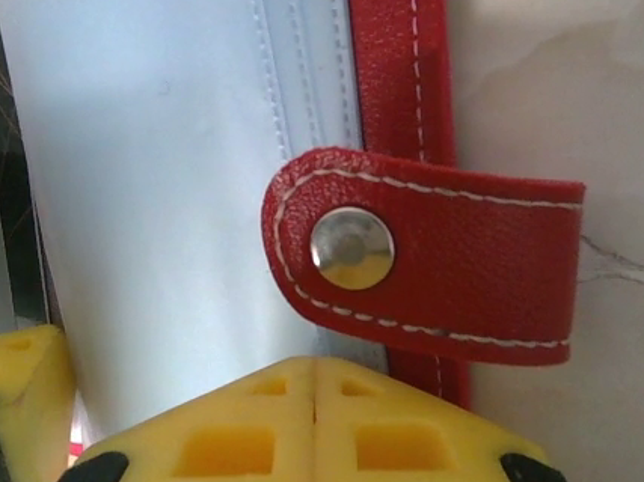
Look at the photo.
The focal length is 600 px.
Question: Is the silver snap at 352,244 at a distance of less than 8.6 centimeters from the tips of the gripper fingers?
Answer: yes

